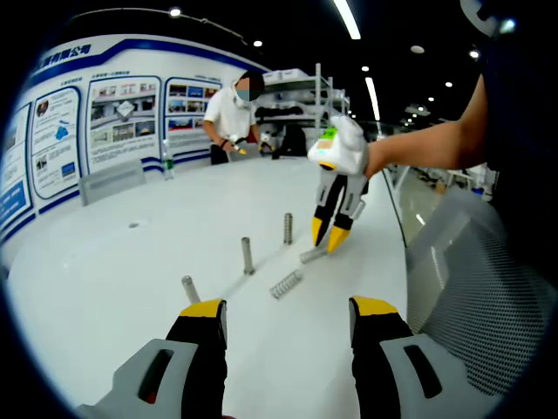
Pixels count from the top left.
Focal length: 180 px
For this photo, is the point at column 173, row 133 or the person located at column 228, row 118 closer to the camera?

The person located at column 228, row 118.

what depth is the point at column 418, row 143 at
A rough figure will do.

0.25 metres.

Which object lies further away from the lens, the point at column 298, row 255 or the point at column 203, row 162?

The point at column 203, row 162.

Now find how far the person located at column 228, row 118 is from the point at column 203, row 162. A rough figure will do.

1.22 metres.

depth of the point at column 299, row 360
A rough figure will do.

0.14 metres.

